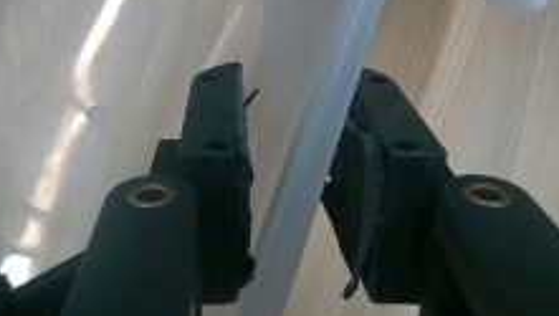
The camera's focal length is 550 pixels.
depth of point (388, 256):
8.5 cm
lens-to-point (221, 82) distance:
10.1 cm
point (545, 21) camera depth:
18.6 cm
closer one (point (504, 261), point (550, 109)):
Point (504, 261)
point (466, 185) z-depth:
7.9 cm
point (135, 276) z distance from camera:
6.2 cm
